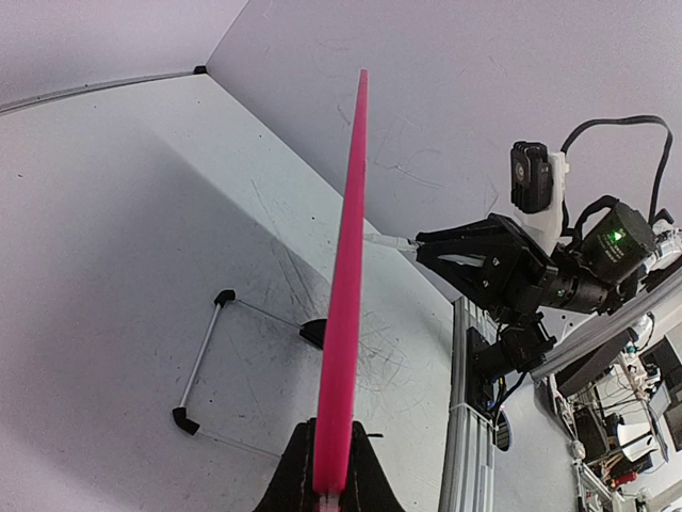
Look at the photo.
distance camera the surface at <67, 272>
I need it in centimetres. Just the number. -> 26.0
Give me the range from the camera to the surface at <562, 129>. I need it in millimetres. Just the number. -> 546
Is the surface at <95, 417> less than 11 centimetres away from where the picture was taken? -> no
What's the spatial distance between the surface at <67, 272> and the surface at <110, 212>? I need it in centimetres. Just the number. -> 9.0
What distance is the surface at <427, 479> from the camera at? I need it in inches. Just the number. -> 15.1
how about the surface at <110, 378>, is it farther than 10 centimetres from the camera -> yes
